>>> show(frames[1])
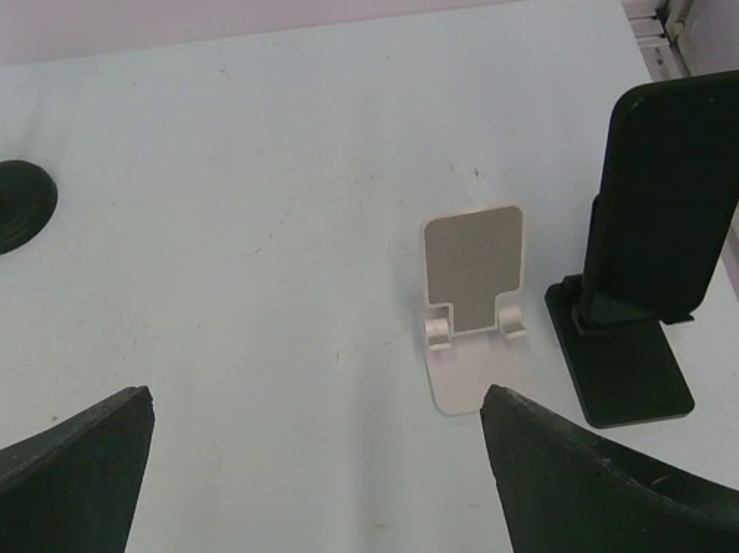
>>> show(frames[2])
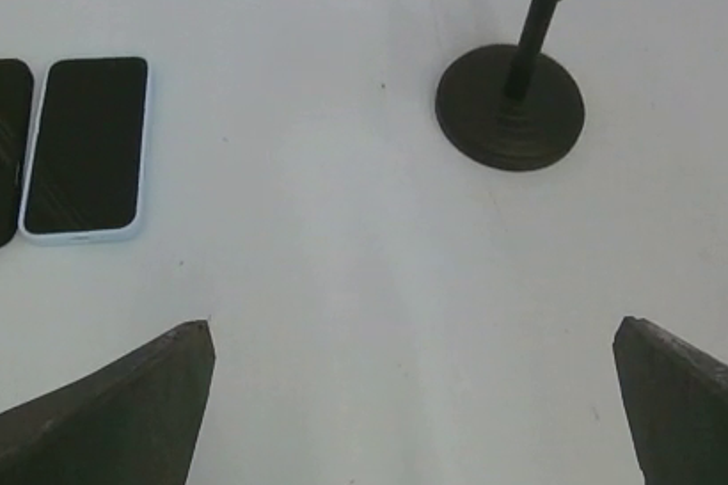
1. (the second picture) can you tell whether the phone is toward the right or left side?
Left.
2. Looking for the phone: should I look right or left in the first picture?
Right.
